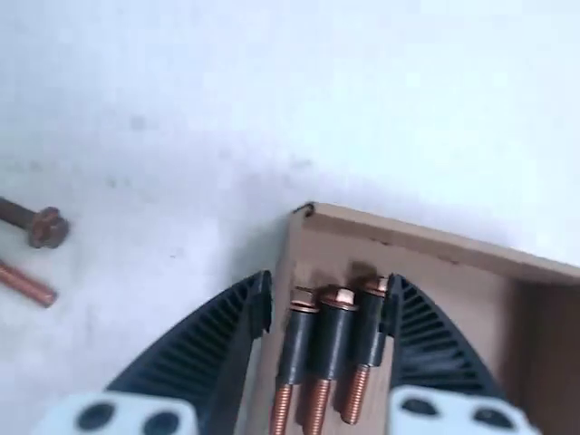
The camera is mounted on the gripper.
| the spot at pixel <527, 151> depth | 9.3 inches |
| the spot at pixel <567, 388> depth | 7.9 inches |
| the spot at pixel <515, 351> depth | 9.1 inches |
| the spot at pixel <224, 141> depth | 8.1 inches |
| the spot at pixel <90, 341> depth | 7.5 inches |
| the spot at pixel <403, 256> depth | 8.6 inches |
